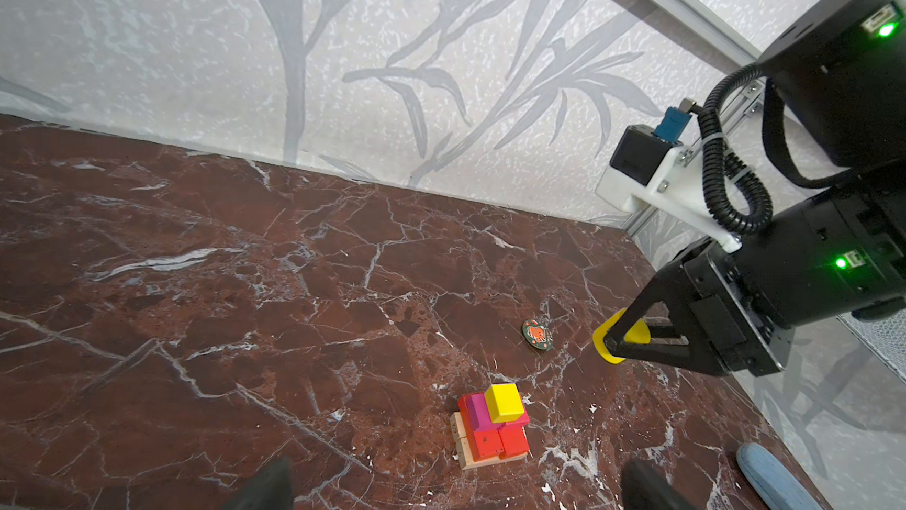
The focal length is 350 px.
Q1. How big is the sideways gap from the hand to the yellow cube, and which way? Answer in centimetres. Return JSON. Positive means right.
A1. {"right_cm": 4.5}

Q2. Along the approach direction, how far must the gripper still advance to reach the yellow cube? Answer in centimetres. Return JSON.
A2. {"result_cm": 20.0}

